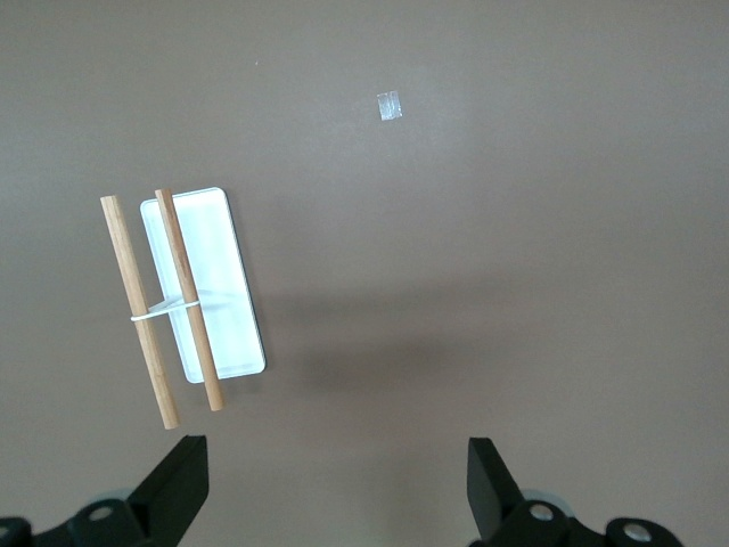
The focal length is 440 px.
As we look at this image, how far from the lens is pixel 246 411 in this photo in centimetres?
59.0

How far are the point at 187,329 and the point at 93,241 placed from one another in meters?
0.160

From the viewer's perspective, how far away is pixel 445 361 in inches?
22.47

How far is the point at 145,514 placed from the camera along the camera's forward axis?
0.112 metres

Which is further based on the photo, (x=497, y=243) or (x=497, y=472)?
(x=497, y=243)

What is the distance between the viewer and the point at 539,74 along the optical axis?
0.503 meters

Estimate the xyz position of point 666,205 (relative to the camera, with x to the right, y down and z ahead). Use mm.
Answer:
(361, -88, 528)

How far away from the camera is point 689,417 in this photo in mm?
579

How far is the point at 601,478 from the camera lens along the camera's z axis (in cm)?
59.8

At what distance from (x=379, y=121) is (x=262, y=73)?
146 mm

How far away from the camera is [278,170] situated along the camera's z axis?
52.9 cm

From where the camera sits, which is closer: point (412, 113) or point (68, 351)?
point (412, 113)

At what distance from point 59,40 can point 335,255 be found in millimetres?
403

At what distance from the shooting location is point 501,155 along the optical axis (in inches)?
20.50

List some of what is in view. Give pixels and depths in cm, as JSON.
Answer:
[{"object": "tray", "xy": [222, 295], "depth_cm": 55.6}]

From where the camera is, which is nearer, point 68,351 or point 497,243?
point 497,243

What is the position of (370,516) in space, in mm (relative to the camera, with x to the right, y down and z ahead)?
(4, 335, 617)

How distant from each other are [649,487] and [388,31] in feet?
2.231
